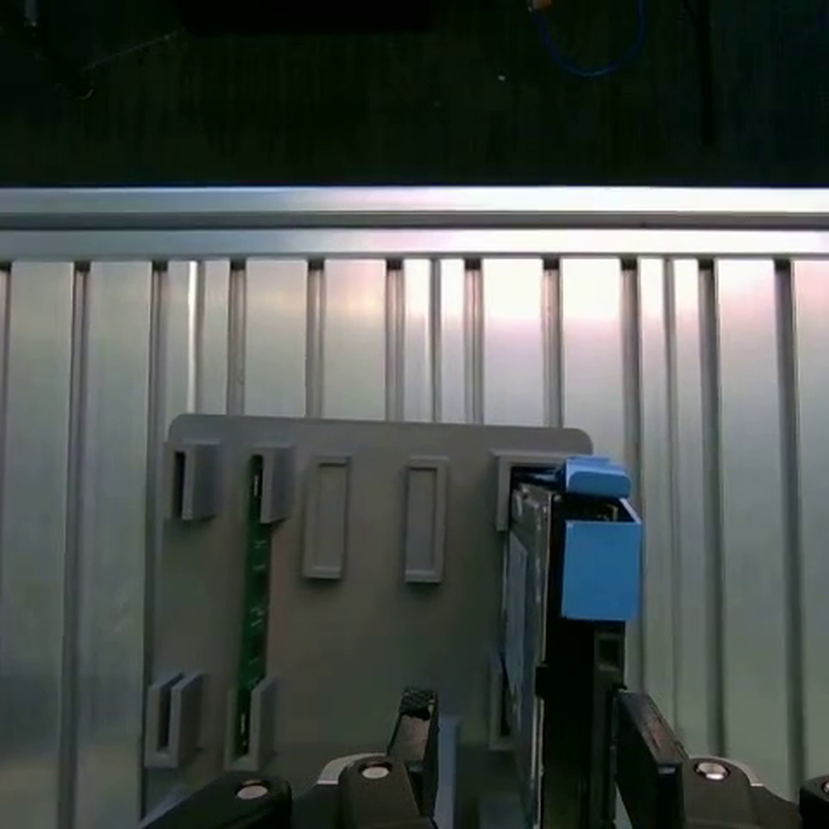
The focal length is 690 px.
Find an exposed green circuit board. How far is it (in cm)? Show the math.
Location: (259, 534)
Opposite edges: (246, 752), (264, 461)
Span in pixels = √((264 - 246)² + (752 - 461)²) = 292 px
True span ≈ 13.2 cm
Depth = focal length × true span / span in pixels = 690 × 13.2 / 292 = 31.2 cm
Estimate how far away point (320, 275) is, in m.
0.348
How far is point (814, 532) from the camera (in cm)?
34.3
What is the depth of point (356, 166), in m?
1.173
